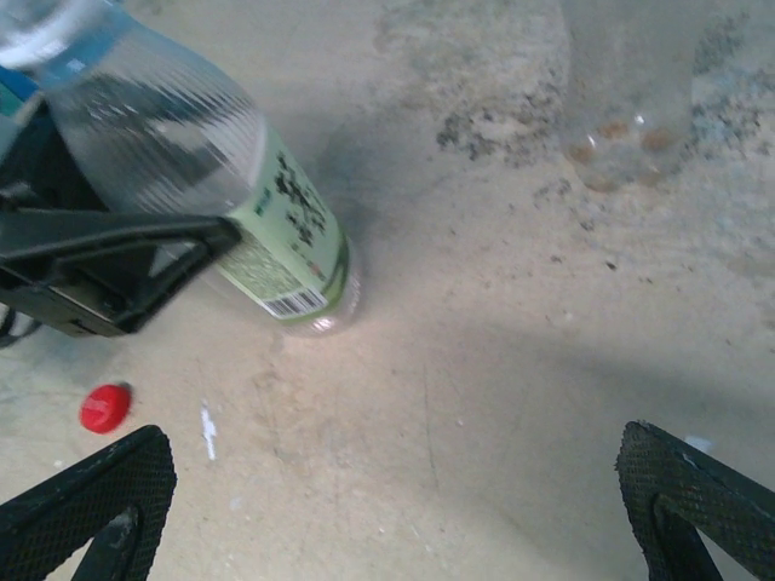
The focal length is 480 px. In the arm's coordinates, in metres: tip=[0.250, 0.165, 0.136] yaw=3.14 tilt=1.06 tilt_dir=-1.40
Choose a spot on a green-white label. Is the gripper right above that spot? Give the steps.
Green-white label: at (285, 236)
Going straight down, the gripper lands at: (491, 517)
Error right in the picture ≈ -0.062 m
Error up in the picture ≈ 0.102 m
Picture right, in the arm's axes = (cos(yaw), sin(yaw)) = (cos(3.14), sin(3.14)) = (-1.000, 0.002)
Picture up, in the arm's axes = (-sin(yaw), cos(yaw)) = (-0.002, -1.000)
Move = error right × picture right + error up × picture up = -0.062 × (-1.000, 0.002) + 0.102 × (-0.002, -1.000) = (0.062, -0.102) m
New position = tip + move = (0.250, 0.165) + (0.062, -0.102) = (0.312, 0.063) m
Distance to move = √(0.062² + (-0.102)²) = 0.119 m
Lined up (within 0.02 m)? 0.119 ≥ 0.02, so no
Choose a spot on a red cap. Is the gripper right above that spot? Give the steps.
Red cap: at (105, 406)
Going straight down, the gripper lands at: (491, 517)
Error right in the picture ≈ -0.226 m
Error up in the picture ≈ 0.069 m
Picture right, in the arm's axes = (cos(yaw), sin(yaw)) = (cos(3.14), sin(3.14)) = (-1.000, 0.002)
Picture up, in the arm's axes = (-sin(yaw), cos(yaw)) = (-0.002, -1.000)
Move = error right × picture right + error up × picture up = -0.226 × (-1.000, 0.002) + 0.069 × (-0.002, -1.000) = (0.226, -0.069) m
New position = tip + move = (0.250, 0.165) + (0.226, -0.069) = (0.476, 0.096) m
Distance to move = √(0.226² + (-0.069)²) = 0.236 m
Lined up (within 0.02 m)? 0.236 ≥ 0.02, so no
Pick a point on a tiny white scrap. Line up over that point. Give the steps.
Tiny white scrap: at (208, 432)
Going straight down, the gripper lands at: (491, 517)
Error right in the picture ≈ -0.155 m
Error up in the picture ≈ 0.050 m
Picture right, in the arm's axes = (cos(yaw), sin(yaw)) = (cos(3.14), sin(3.14)) = (-1.000, 0.002)
Picture up, in the arm's axes = (-sin(yaw), cos(yaw)) = (-0.002, -1.000)
Move = error right × picture right + error up × picture up = -0.155 × (-1.000, 0.002) + 0.050 × (-0.002, -1.000) = (0.155, -0.050) m
New position = tip + move = (0.250, 0.165) + (0.155, -0.050) = (0.405, 0.115) m
Distance to move = √(0.155² + (-0.050)²) = 0.163 m
Lined up before moving (within 0.02 m)? 0.163 ≥ 0.02, so no
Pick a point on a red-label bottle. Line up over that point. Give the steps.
Red-label bottle: at (624, 121)
Going straight down, the gripper lands at: (491, 517)
Error right in the picture ≈ 0.101 m
Error up in the picture ≈ 0.201 m
Picture right, in the arm's axes = (cos(yaw), sin(yaw)) = (cos(3.14), sin(3.14)) = (-1.000, 0.002)
Picture up, in the arm's axes = (-sin(yaw), cos(yaw)) = (-0.002, -1.000)
Move = error right × picture right + error up × picture up = 0.101 × (-1.000, 0.002) + 0.201 × (-0.002, -1.000) = (-0.101, -0.201) m
New position = tip + move = (0.250, 0.165) + (-0.101, -0.201) = (0.149, -0.036) m
Distance to move = √((-0.101)² + (-0.201)²) = 0.225 m
Lined up before moving (within 0.02 m)? 0.225 ≥ 0.02, so no
